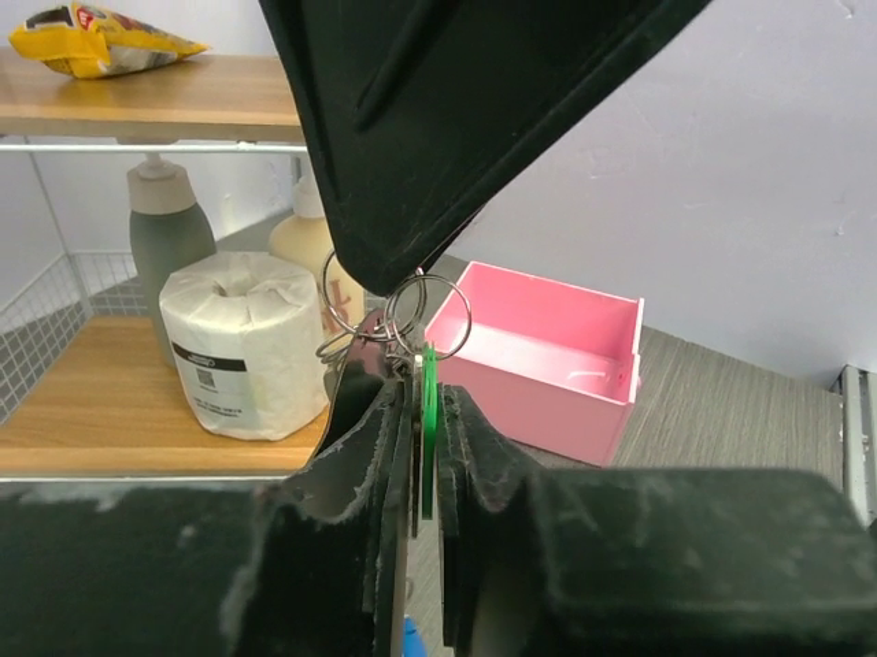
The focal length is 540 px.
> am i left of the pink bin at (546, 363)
yes
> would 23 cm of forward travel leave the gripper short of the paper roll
no
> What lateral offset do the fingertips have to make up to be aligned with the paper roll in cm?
Approximately 12.7 cm left.
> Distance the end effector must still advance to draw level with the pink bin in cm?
Estimated 22.6 cm.
